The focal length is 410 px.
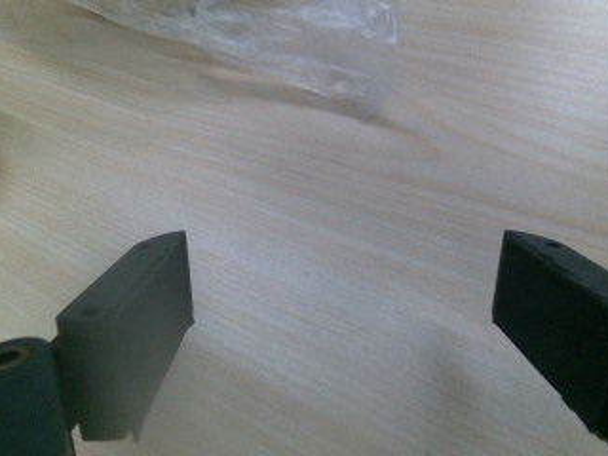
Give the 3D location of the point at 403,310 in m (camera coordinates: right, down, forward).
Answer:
(0.033, 0.027, 0.137)

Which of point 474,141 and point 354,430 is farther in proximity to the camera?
point 474,141

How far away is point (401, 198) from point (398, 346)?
0.186 feet

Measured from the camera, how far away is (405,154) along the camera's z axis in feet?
0.55

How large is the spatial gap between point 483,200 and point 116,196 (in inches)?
5.68

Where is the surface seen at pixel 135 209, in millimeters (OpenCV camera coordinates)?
(-66, -7, 164)

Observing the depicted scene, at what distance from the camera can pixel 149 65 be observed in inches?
8.17

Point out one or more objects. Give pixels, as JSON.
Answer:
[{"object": "clear plastic bag", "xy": [285, 29]}]

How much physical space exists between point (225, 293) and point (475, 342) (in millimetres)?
84

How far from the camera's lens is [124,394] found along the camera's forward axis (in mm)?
68

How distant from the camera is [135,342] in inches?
2.85

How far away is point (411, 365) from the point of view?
12.8cm

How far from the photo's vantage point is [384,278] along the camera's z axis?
143 millimetres

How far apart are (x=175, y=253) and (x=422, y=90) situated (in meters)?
0.14

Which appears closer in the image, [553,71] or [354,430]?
[354,430]

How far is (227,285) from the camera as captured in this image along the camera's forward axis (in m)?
0.14

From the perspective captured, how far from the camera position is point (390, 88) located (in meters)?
0.19

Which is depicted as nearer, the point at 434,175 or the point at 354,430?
the point at 354,430
